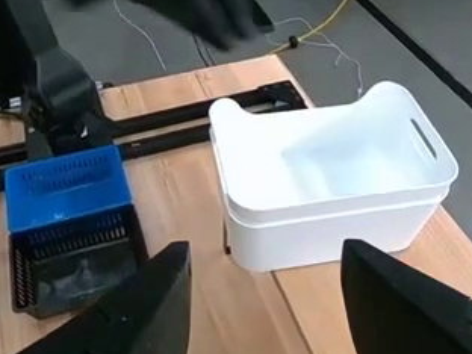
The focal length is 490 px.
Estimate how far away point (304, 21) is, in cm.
274.8
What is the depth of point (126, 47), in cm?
254.0
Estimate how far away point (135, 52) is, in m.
2.517
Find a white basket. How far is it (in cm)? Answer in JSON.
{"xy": [339, 173], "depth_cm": 55.5}
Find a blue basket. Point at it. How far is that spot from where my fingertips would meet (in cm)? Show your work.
Where the fingertips would meet: at (276, 260), depth ≈ 10.9 cm
Blue basket: at (67, 188), depth ≈ 67.5 cm
Forward = object depth - fingertip depth = 67.5 - 10.9 = 56.6 cm
Right of the fingertips ≈ -23.2 cm
Down from the fingertips ≈ -0.2 cm
Total distance = sqrt(forward^2 + right^2 + down^2) = sqrt(56.6^2 + (-23.2)^2 + (-0.2)^2) = 61.2 cm
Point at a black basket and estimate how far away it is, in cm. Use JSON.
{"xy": [76, 256], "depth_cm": 64.3}
